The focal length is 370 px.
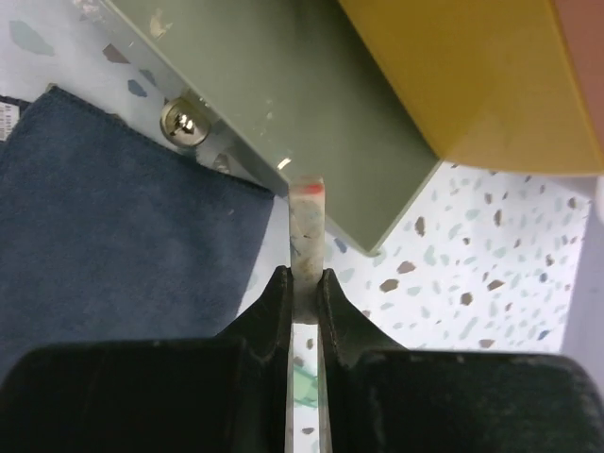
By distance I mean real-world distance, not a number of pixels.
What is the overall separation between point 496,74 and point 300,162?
83mm

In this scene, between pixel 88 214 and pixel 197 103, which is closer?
pixel 197 103

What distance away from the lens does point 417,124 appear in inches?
7.38

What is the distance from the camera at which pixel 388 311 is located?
34.7cm

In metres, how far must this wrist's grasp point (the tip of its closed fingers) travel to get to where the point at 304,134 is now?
0.063

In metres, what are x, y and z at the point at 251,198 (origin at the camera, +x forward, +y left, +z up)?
(0.238, 0.037, 0.022)

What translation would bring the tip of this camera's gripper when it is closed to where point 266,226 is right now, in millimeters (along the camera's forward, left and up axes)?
(107, 28, 22)

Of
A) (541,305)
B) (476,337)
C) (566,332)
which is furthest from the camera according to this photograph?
(566,332)

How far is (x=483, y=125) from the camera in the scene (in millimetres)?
156

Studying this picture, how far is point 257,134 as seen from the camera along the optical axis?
15.2 centimetres

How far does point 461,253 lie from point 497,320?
0.121 meters

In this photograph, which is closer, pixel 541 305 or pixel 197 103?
pixel 197 103

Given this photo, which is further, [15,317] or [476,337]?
[476,337]

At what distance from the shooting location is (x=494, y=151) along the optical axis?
6.49 inches

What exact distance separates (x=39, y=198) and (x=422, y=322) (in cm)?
33.0

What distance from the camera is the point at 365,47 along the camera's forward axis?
170 mm

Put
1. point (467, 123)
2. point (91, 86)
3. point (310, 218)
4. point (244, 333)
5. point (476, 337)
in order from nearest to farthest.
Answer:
point (244, 333)
point (310, 218)
point (467, 123)
point (91, 86)
point (476, 337)

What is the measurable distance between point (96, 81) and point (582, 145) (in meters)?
0.232

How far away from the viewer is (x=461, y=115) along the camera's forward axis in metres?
0.160

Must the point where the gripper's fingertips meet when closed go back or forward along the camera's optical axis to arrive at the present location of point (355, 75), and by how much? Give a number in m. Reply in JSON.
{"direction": "forward", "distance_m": 0.023}

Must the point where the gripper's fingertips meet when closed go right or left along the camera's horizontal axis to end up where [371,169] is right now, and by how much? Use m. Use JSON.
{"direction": "right", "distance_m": 0.032}

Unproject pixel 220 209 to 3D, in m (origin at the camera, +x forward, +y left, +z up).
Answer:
(0.231, 0.055, 0.014)

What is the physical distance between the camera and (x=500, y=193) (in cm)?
38.0

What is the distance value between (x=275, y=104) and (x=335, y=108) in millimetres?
31

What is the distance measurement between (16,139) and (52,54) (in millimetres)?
48

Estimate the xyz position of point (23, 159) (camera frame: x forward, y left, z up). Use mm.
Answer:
(187, 146, 37)

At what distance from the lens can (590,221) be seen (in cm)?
47.3
